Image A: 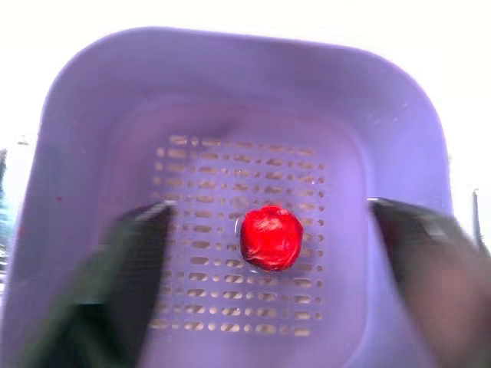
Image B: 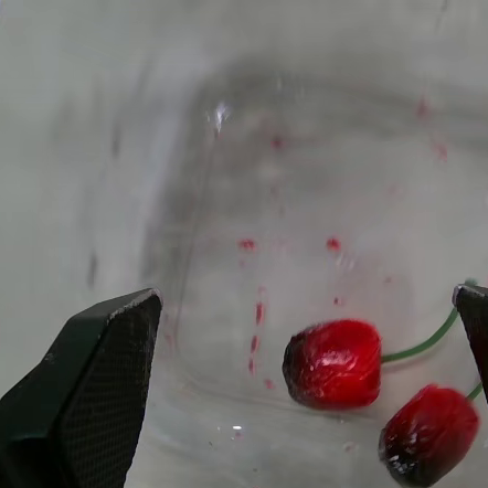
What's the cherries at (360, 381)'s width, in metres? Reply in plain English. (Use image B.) Somewhere near 0.028 m.
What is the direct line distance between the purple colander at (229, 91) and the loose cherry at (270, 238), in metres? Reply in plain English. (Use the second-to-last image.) The distance is about 0.076 m.
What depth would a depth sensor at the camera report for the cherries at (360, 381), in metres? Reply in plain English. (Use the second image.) Roughly 0.118 m from the viewpoint.
